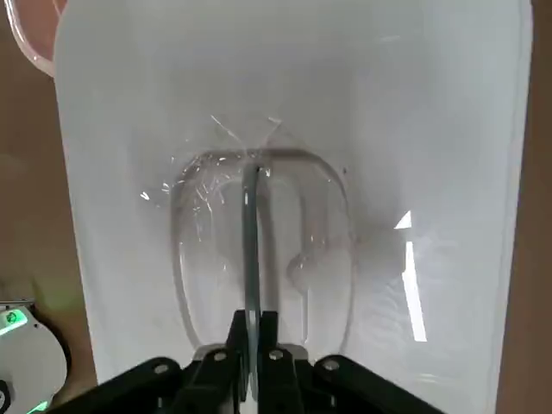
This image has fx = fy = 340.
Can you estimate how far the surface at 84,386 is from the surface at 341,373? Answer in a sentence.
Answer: They're about 580 mm apart.
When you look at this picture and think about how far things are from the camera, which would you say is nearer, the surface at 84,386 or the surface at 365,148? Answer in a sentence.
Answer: The surface at 365,148 is the nearer one.
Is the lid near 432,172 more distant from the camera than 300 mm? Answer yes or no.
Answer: no
